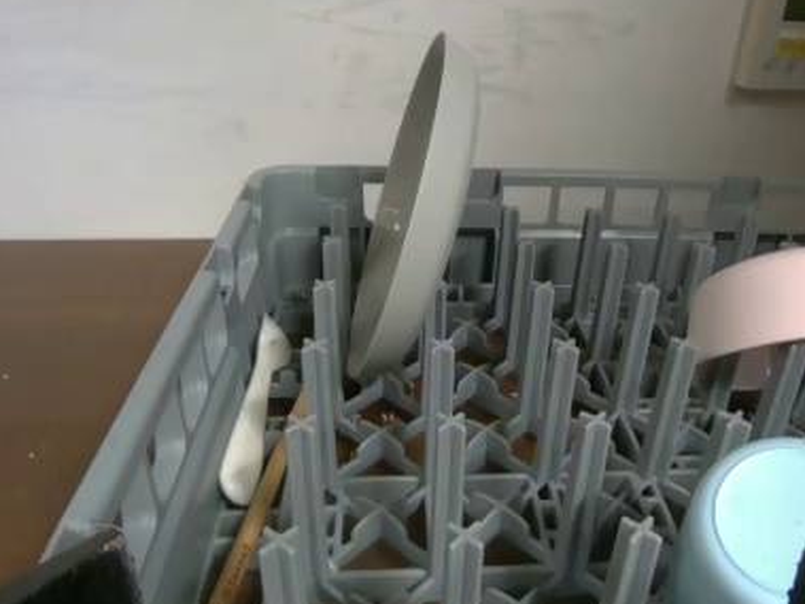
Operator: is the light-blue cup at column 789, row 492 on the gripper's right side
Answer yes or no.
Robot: Yes.
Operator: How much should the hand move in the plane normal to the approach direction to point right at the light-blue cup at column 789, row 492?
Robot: Right by 9.3 centimeters, then down by 5.6 centimeters.
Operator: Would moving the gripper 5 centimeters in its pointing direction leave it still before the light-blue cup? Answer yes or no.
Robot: Yes.
